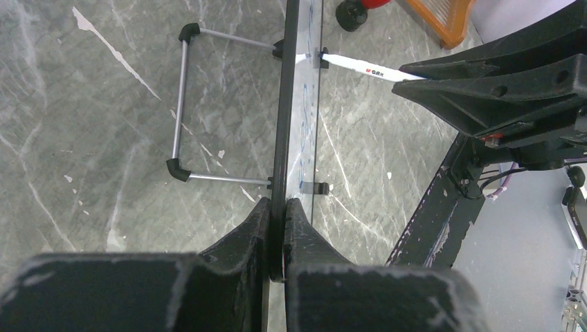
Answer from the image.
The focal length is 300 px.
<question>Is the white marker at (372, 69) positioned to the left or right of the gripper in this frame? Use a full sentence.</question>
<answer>To center on the white marker at (372, 69), the arm must translate right.</answer>
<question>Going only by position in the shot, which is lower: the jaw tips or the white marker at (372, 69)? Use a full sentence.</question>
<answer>The jaw tips are lower in the shot.</answer>
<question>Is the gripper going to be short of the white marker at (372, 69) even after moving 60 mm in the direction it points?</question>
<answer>yes</answer>
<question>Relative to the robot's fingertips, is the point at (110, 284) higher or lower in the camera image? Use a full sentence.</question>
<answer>In the camera image, the point at (110, 284) appears lower than the robot's fingertips.</answer>
